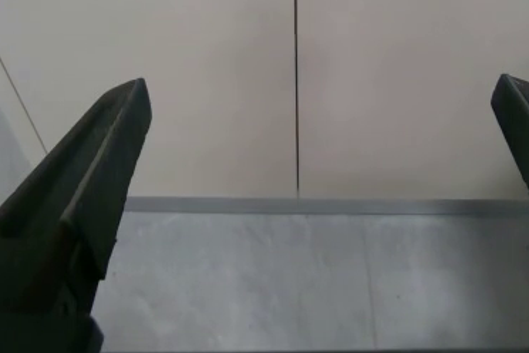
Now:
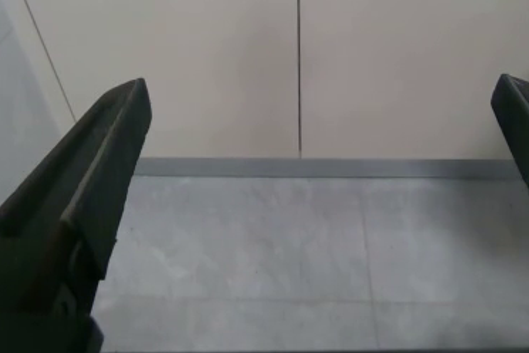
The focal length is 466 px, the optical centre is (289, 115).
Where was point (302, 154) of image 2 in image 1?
[300, 194]
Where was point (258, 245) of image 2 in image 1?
[252, 293]
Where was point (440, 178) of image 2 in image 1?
[451, 215]
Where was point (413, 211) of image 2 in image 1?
[421, 253]
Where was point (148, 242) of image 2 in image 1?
[131, 290]
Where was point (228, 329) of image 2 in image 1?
out of view
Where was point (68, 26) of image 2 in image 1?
[36, 61]
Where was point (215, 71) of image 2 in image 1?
[203, 109]
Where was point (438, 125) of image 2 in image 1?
[451, 165]
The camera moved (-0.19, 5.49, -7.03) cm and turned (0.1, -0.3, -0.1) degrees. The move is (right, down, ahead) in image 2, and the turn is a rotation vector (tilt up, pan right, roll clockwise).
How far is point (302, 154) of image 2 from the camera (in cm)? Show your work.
In image 1: (300, 194)
Lens distortion: small
Corrected for the turn = (300, 194) rotated by (-0.1, 0.3, 0.1) degrees = (302, 195)
Parallax in y = 195 - 154 = 41 px
Pixels from centre = 195 - 115 = 80 px
Depth = (focal length · move down - pixels from centre · move ahead) / parallax = (466 · 5.49 - 80 · (-7.03)) / 41 = (2558.34 - (-562.4)) / 41 = 3120.74 / 41 = 76.1 cm
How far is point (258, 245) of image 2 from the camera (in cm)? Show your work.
In image 1: (252, 293)
Lens distortion: small
Corrected for the turn = (252, 293) rotated by (-0.1, 0.3, 0.1) degrees = (254, 294)
Parallax in y = 294 - 245 = 49 px
Pixels from centre = 294 - 115 = 179 px
Depth = (focal length · move down - pixels from centre · move ahead) / parallax = (466 · 5.49 - 179 · (-7.03)) / 49 = (2558.34 - (-1258.37)) / 49 = 3816.71 / 49 = 77.9 cm
